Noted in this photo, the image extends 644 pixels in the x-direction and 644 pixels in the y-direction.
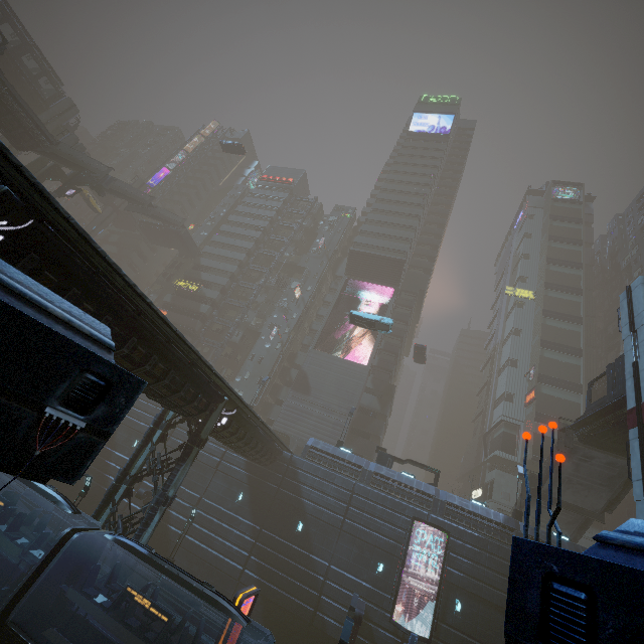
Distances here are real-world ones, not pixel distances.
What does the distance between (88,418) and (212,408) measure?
47.1ft

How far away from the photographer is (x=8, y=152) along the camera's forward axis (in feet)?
20.5

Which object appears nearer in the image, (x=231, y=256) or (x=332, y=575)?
(x=332, y=575)

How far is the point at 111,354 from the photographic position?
3.85 m

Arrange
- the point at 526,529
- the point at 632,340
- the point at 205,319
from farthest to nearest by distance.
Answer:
the point at 205,319 → the point at 632,340 → the point at 526,529

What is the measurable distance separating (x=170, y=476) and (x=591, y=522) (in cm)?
3491

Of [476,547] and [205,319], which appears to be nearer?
[476,547]

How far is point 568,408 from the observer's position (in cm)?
4388

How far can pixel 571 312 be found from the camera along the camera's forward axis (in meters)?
51.7

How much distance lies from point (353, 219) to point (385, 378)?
3581 centimetres

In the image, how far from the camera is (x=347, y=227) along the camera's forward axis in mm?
63562

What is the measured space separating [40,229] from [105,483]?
100ft

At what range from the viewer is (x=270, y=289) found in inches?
2235

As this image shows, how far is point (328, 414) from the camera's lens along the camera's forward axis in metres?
41.7

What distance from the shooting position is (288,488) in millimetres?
27297

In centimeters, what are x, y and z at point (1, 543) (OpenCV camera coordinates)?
(-1175, 813, 1180)

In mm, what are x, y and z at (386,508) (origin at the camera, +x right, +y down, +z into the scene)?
(5197, 14945, 25781)

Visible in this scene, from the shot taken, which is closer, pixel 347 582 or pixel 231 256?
pixel 347 582

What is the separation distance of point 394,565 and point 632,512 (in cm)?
4586

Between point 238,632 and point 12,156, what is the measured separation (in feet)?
62.4

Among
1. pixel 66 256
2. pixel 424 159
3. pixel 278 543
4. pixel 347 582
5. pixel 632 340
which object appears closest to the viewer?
pixel 66 256

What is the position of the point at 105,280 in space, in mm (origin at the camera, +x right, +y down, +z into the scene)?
(-6482, -1248, 9625)

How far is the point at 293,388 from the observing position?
44.2m
